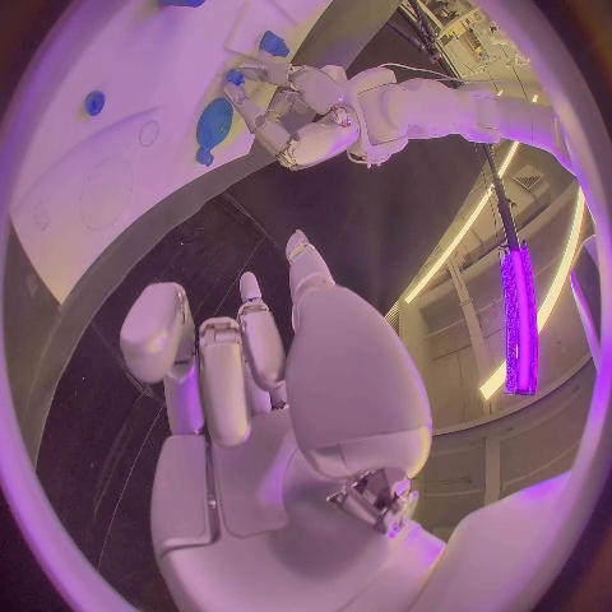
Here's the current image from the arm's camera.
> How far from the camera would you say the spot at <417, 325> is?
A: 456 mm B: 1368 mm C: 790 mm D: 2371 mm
D
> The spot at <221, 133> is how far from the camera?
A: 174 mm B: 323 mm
A
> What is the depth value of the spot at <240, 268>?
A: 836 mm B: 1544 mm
A
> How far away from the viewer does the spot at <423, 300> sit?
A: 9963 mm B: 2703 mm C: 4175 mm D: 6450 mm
B
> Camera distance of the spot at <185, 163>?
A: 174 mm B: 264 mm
A
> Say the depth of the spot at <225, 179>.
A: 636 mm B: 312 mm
B
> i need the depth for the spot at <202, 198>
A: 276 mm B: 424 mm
A
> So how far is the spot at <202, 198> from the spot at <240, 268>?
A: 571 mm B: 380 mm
A
